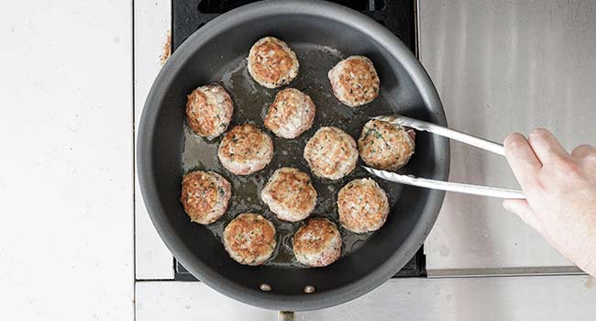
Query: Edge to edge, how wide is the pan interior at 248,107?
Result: Maybe 301 millimetres.
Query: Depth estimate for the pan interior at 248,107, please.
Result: 913 millimetres from the camera.
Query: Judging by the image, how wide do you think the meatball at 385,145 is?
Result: Something like 54 millimetres.
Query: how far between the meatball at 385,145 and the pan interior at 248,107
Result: About 144 millimetres apart.
